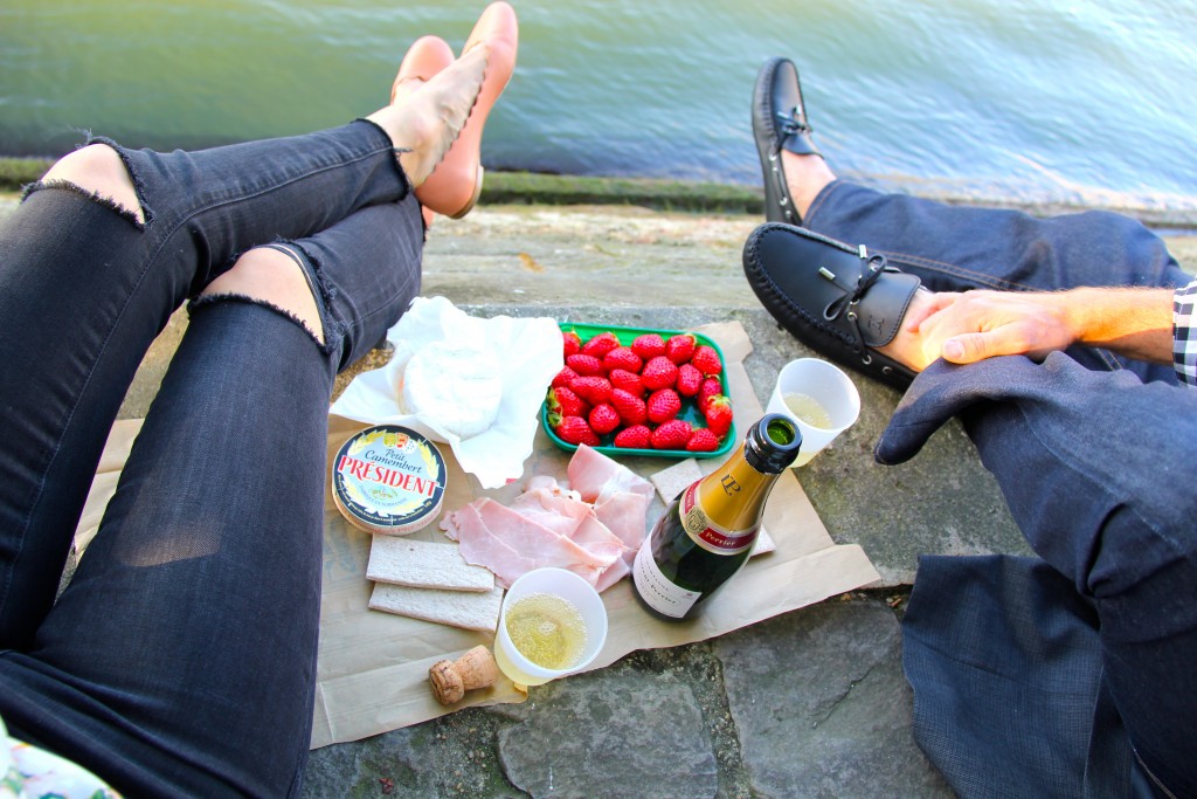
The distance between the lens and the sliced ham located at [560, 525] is sixty-five centimetres.
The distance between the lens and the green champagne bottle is fifty-six centimetres.
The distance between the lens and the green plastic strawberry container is seventy-seven centimetres.
